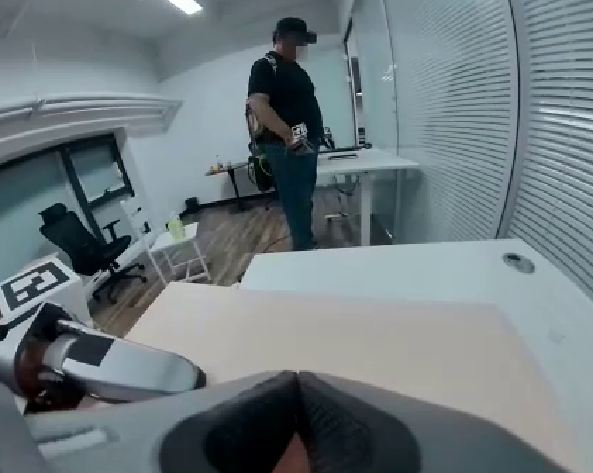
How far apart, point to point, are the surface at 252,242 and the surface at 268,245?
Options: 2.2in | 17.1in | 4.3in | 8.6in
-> 8.6in
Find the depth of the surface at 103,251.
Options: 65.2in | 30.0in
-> 65.2in
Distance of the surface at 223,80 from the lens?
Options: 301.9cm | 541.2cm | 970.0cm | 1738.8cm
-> 301.9cm
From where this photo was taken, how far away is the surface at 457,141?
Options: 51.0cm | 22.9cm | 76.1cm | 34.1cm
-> 76.1cm
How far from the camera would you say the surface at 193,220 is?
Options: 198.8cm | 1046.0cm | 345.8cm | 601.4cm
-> 345.8cm
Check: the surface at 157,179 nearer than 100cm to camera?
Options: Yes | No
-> No
